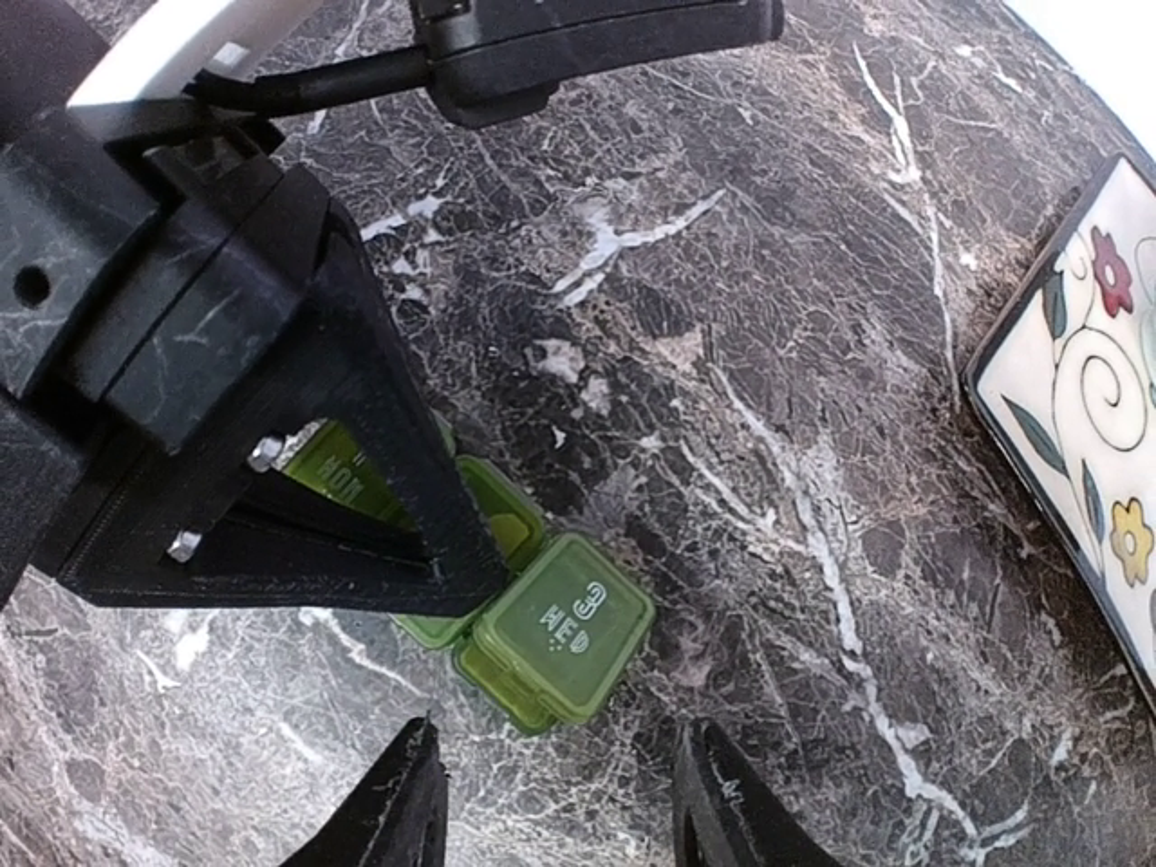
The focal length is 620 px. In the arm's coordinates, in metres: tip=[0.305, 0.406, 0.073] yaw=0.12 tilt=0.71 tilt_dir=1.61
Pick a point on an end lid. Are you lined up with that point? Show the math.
End lid: pixel (566, 625)
Where the gripper would land if lowered straight down: (557, 727)
Offset right in the image ≈ 0.002 m
Offset up in the image ≈ 0.020 m
Image right, in the arm's axes = (cos(yaw), sin(yaw)) = (cos(0.12), sin(0.12)) = (0.993, 0.120)
Image up, in the arm's axes = (-sin(yaw), cos(yaw)) = (-0.120, 0.993)
Move = offset right × image right + offset up × image up = 0.002 × (0.993, 0.120) + 0.020 × (-0.120, 0.993) = (0.000, 0.020) m
Target = tip + move = (0.305, 0.406) + (0.000, 0.020) = (0.305, 0.426) m
Length of the move = √(0.000² + 0.020²) = 0.02000 m
Lined up (within 0.02 m)? 0.02000 ≥ 0.02, so no
